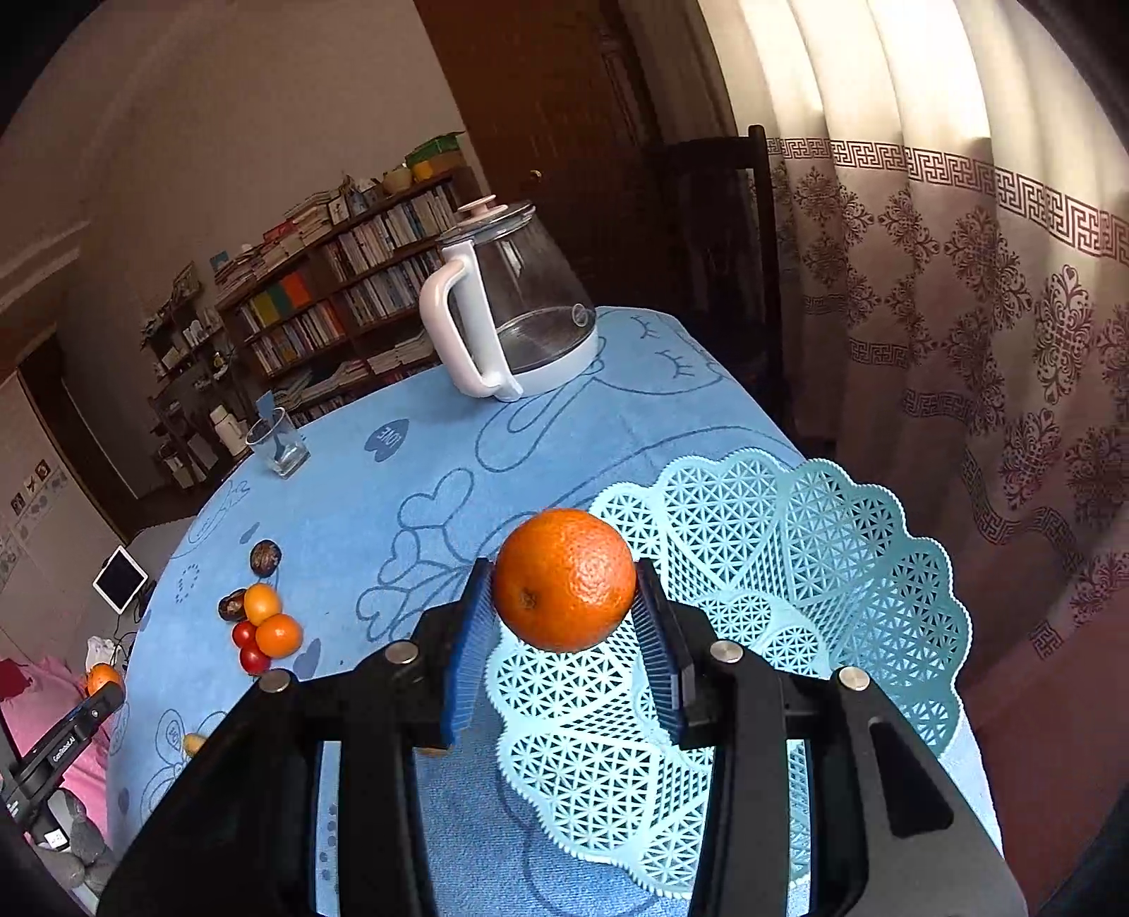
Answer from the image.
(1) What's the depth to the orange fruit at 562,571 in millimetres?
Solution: 100
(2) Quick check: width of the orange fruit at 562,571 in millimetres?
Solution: 35
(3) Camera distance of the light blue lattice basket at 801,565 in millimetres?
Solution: 205
